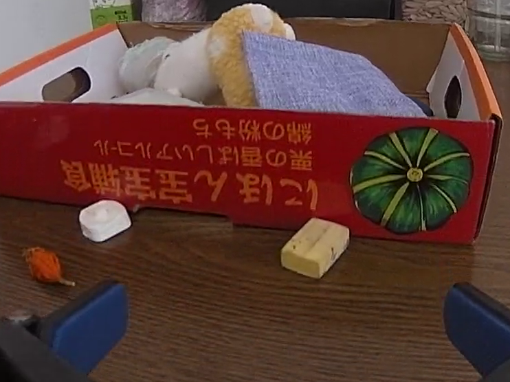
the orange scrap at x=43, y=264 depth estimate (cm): 23.2
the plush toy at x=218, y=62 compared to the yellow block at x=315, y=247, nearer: yellow block
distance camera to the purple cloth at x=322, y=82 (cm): 31.4
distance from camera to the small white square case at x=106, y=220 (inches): 10.7
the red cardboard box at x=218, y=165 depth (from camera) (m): 0.259
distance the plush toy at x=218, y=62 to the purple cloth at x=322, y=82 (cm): 8.8
